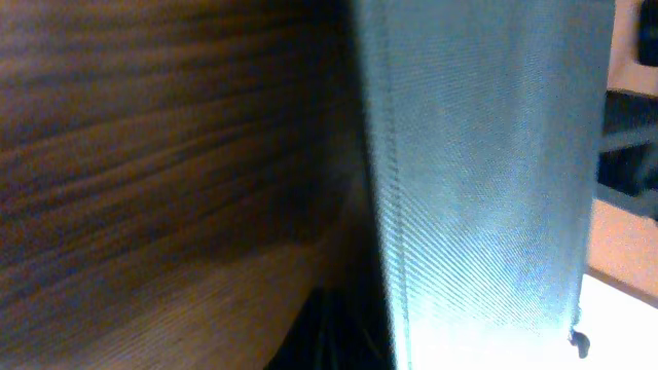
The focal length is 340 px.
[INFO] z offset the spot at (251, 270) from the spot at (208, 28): 35 mm
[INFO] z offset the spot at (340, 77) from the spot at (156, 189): 28 mm
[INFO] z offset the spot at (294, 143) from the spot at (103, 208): 28 mm
